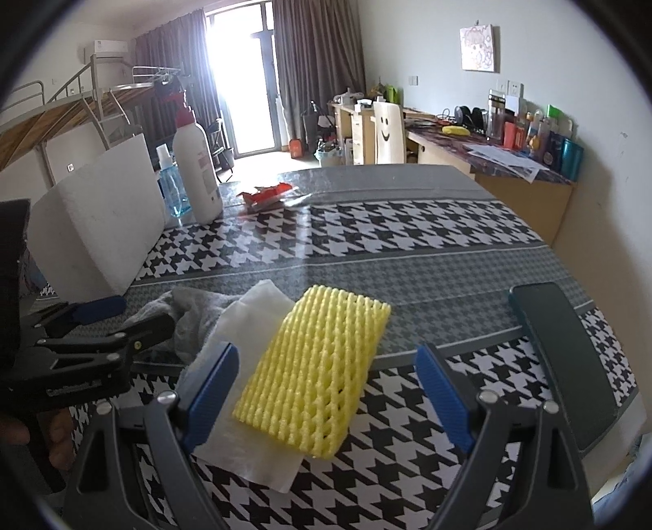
Input: Depth to the point at <308, 66>, please. Give it in millimeters. Roughly is fine. Leave out the unit.
Output: 2535
Input: Depth to the point at <386, 196>, please. Give it in millimeters. Roughly is fine. Leave out the unit.
Output: 345
Input: Depth to the point at <209, 196>, please. Give it in millimeters. Roughly is fine. Leave out the unit.
Output: 311
Input: Depth to the point at <198, 178>, please. Give it in millimeters. Roughly is fine. Leave out the unit.
Output: 284
Input: Depth to the point at <256, 155>, please. Give it in millimeters. Roughly is fine. Leave out the unit.
Output: 3451
Input: Depth to the point at <214, 469>, please. Give it in millimeters. Roughly is fine. Leave out the unit.
Output: 108
